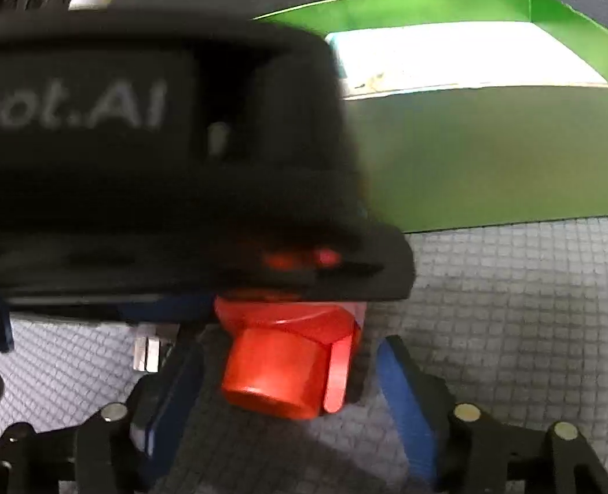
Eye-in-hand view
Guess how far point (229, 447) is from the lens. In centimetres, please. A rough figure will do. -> 11 centimetres
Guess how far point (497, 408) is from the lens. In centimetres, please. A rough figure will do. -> 10 centimetres
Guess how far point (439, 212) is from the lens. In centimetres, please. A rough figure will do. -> 14 centimetres
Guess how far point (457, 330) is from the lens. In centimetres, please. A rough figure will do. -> 12 centimetres
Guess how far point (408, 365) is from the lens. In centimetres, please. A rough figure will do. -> 9 centimetres
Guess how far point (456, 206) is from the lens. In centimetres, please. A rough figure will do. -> 13 centimetres
